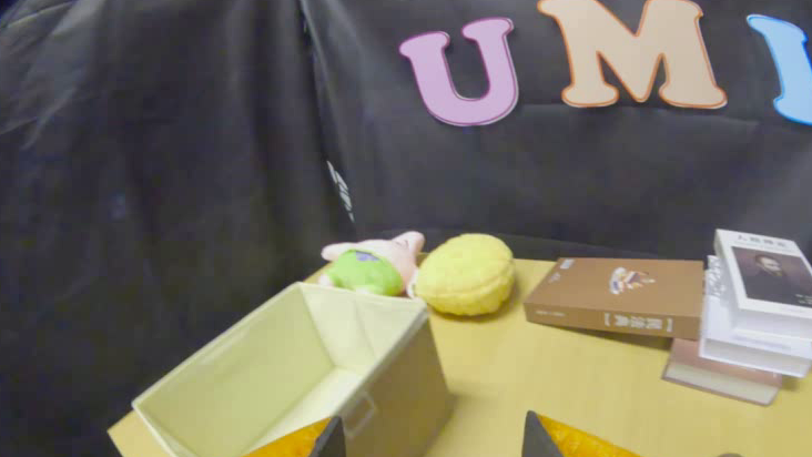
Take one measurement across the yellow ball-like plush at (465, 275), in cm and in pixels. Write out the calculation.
True span ≈ 15.3 cm
Edge pixels: (416, 275), (514, 275)
Apparent span = 514 − 416 = 98 px
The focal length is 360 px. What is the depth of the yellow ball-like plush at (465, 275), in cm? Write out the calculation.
Depth = focal length × true span ÷ apparent span = 360 × 15.3 ÷ 98 = 56.2 cm
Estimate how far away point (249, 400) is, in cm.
38.0
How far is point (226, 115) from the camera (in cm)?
67.5
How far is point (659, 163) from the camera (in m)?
0.630
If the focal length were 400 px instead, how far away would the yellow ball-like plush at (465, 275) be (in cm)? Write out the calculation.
Depth = focal length × true span ÷ apparent span = 400 × 15.3 ÷ 98 = 62.4 cm
